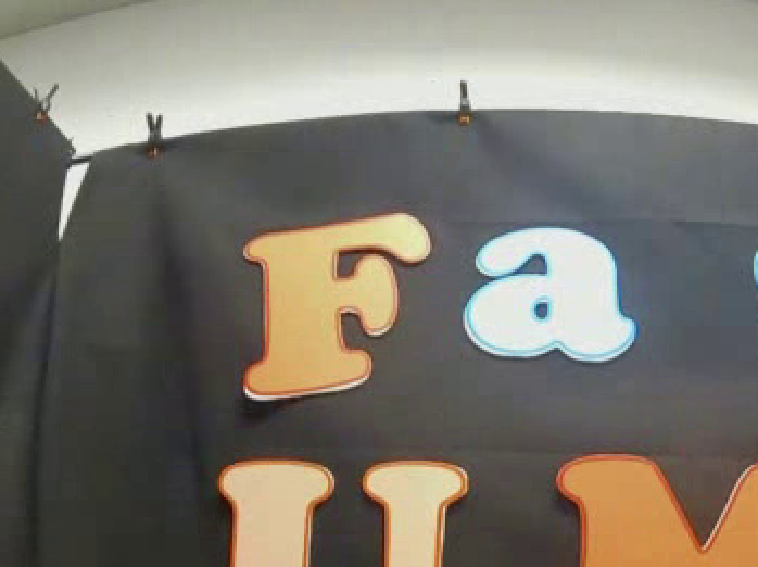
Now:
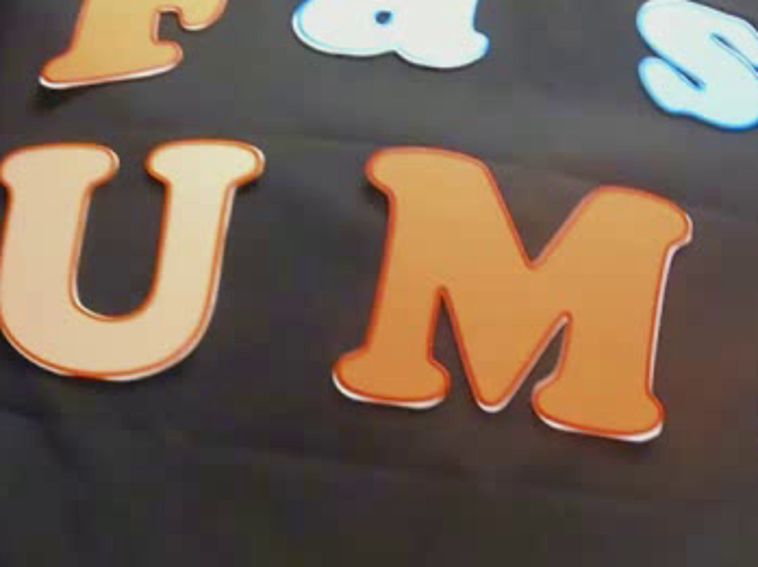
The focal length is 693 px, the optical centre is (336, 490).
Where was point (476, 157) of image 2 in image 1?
[646, 456]
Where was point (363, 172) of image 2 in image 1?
[554, 483]
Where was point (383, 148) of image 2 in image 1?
[568, 459]
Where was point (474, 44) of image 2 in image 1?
[623, 331]
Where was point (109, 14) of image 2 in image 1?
[292, 313]
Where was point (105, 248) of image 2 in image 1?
[332, 564]
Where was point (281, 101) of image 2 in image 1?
[468, 410]
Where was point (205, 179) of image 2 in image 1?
[418, 499]
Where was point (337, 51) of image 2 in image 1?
[508, 353]
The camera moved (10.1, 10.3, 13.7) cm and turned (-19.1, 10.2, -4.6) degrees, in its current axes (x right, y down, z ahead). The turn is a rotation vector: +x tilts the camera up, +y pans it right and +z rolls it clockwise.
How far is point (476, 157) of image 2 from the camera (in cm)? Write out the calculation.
Match in image 1: (646, 456)
Lens distortion: too large to triangulate
Depth by eye ~ 63.0 cm
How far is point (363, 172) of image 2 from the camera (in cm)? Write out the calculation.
Match in image 1: (554, 483)
Lens distortion: too large to triangulate
Depth by eye ~ 64.3 cm
